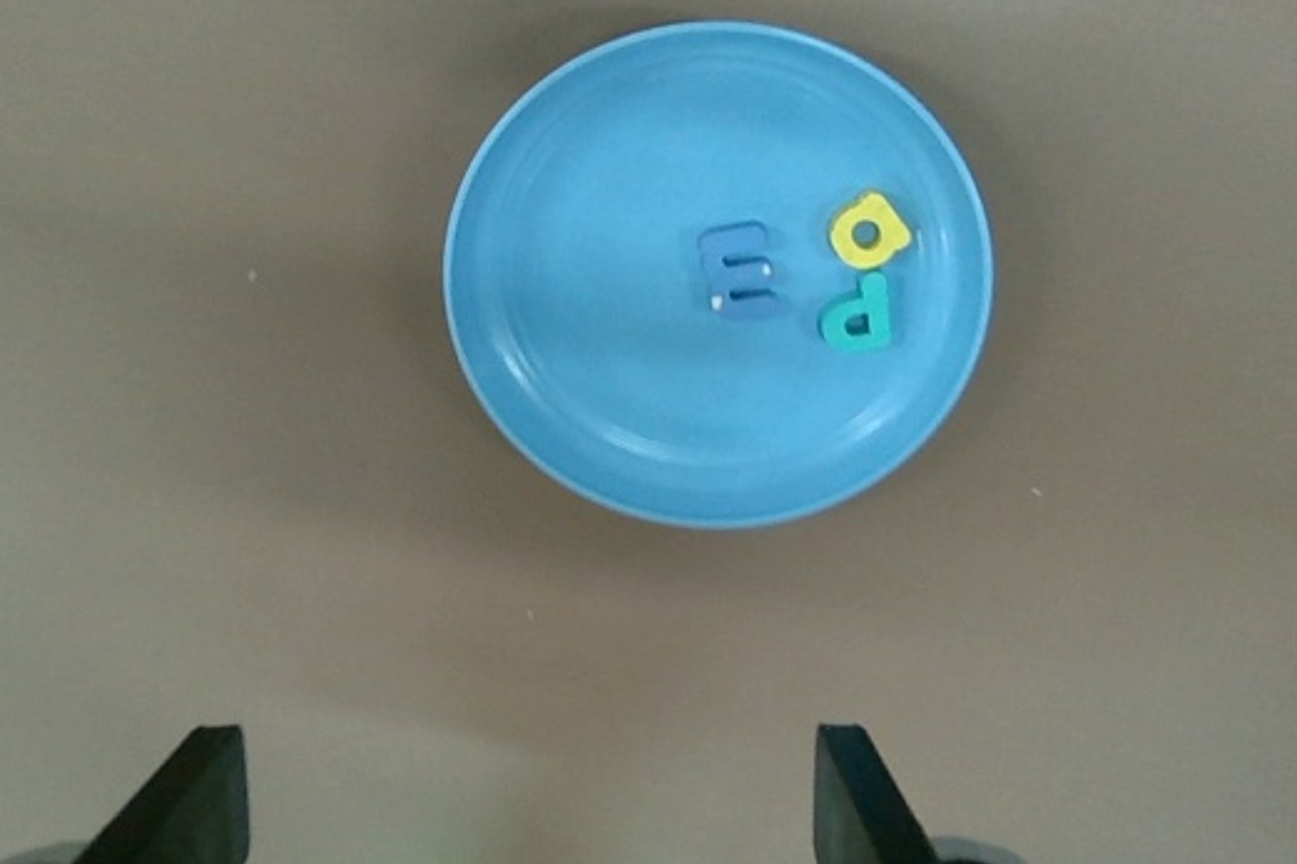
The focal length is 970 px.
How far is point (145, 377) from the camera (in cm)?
42.4
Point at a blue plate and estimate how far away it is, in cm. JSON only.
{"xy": [668, 327], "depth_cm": 37.8}
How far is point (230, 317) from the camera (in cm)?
40.4
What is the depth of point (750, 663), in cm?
46.1
